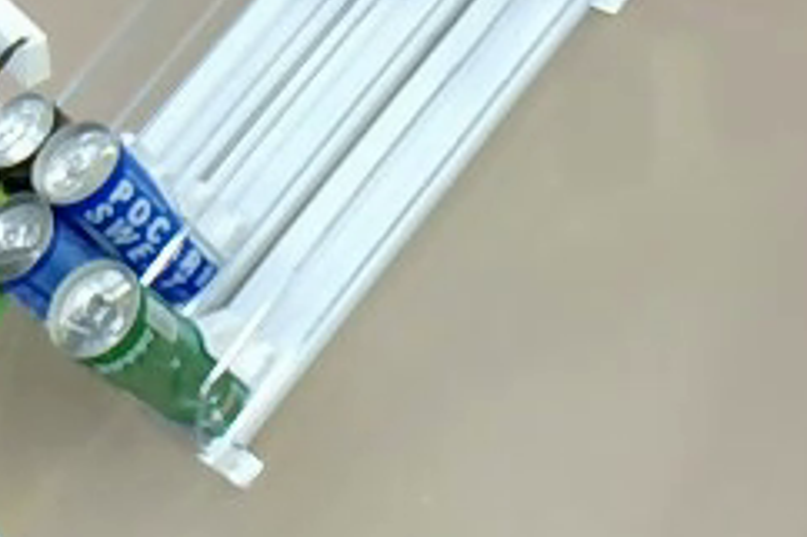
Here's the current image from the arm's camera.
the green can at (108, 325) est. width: 5 centimetres
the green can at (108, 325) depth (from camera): 58 centimetres
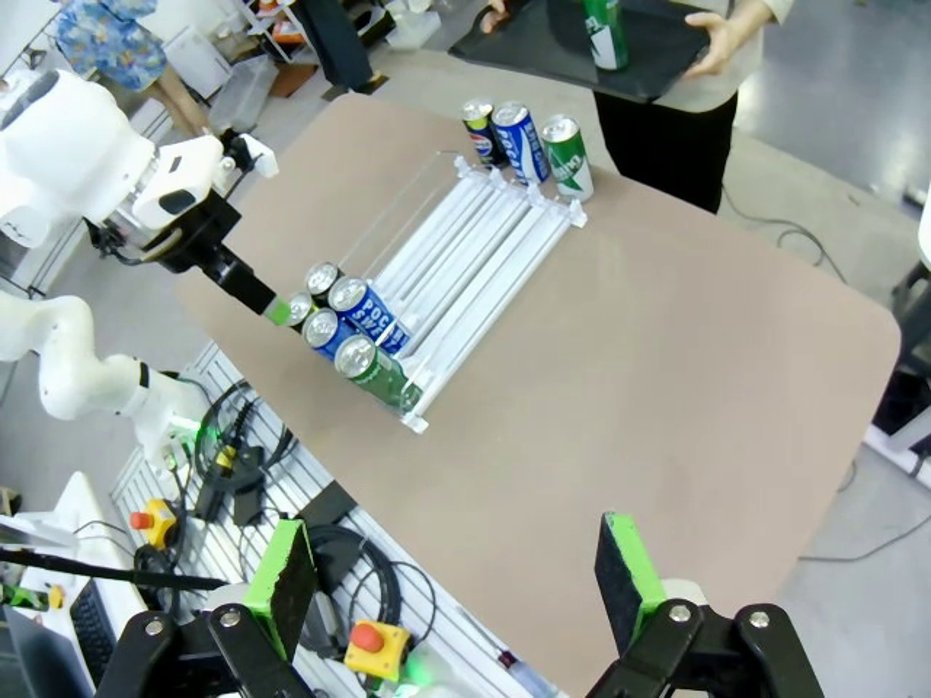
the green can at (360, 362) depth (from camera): 58 centimetres
